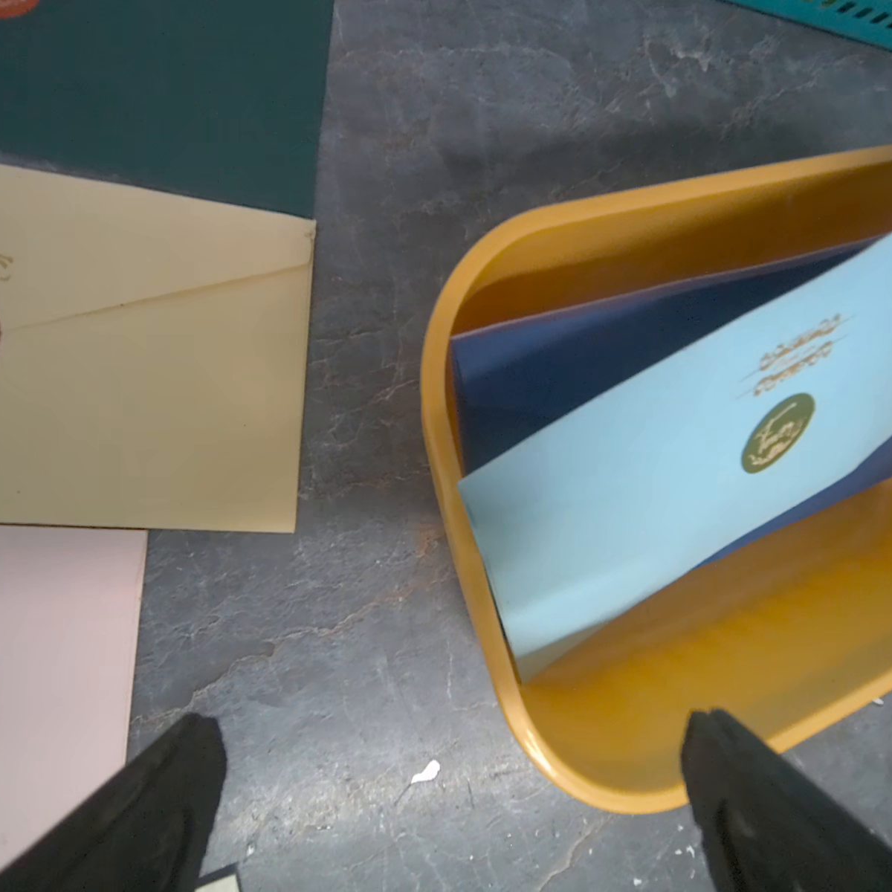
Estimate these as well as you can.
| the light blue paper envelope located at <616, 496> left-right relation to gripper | Right. |
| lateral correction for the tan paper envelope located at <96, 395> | Left. |
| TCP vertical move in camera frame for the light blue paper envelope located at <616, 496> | Up. |
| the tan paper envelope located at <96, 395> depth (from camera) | 17 centimetres. |
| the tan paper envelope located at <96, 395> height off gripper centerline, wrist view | 3 centimetres up. |
